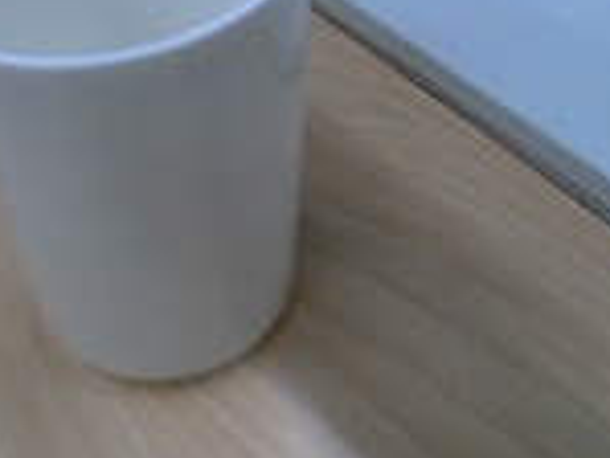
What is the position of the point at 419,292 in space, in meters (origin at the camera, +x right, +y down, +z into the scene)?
(0.027, 0.015, 0.226)

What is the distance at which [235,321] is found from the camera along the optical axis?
0.198 metres

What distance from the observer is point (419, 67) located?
0.265 metres

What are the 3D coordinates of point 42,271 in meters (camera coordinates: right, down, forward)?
(-0.055, 0.009, 0.182)

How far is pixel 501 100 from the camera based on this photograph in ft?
0.806

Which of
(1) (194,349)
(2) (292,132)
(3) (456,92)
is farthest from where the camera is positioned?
(3) (456,92)

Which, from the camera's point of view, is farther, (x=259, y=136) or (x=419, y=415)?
(x=419, y=415)

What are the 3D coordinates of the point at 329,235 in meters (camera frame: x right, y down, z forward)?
(0.006, 0.001, 0.237)

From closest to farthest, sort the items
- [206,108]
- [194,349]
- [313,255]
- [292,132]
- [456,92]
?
[206,108]
[292,132]
[194,349]
[313,255]
[456,92]

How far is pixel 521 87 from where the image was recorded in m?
0.249

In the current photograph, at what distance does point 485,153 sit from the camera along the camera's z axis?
25.6 centimetres

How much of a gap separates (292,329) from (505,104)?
8.5 cm

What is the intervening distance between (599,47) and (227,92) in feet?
0.500

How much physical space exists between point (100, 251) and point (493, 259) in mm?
109

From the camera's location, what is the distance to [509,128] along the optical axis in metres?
0.248

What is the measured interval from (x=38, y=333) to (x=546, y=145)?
0.455 feet

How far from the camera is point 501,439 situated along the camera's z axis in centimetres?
20.2

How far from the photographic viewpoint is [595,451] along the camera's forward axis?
20.1cm

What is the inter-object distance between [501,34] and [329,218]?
7.7 cm

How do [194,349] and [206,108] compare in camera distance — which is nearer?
[206,108]

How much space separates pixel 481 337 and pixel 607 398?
0.097 feet

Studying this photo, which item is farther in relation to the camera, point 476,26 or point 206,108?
point 476,26

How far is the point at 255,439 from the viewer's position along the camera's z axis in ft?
0.657
